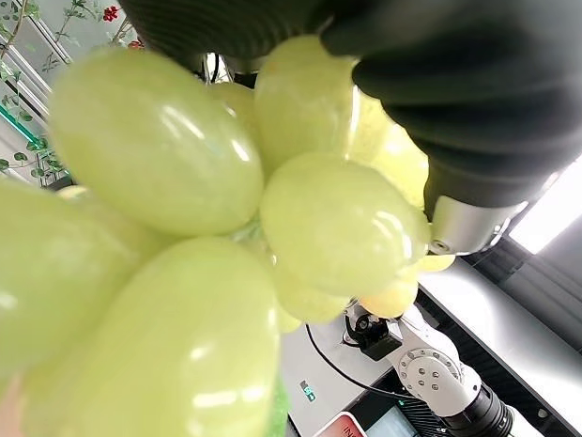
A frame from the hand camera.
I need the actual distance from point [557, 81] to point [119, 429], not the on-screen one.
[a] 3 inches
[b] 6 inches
a
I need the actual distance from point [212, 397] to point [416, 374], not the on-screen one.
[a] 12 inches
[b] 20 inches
a
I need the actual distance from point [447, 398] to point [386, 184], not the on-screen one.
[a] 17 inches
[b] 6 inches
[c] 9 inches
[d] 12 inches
d
